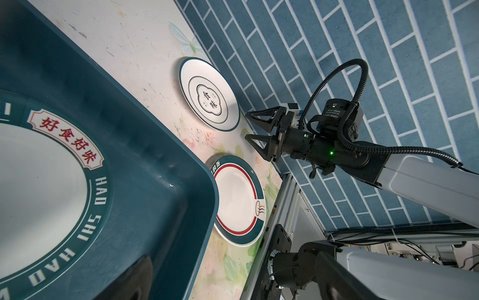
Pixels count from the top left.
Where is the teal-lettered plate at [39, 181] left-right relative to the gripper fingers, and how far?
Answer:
Left 18.9 cm.
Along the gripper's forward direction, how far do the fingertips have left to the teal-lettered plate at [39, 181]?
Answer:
Approximately 8.1 cm.
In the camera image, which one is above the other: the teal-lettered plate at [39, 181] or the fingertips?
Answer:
The teal-lettered plate at [39, 181].
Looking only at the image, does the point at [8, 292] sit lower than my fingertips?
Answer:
Yes.
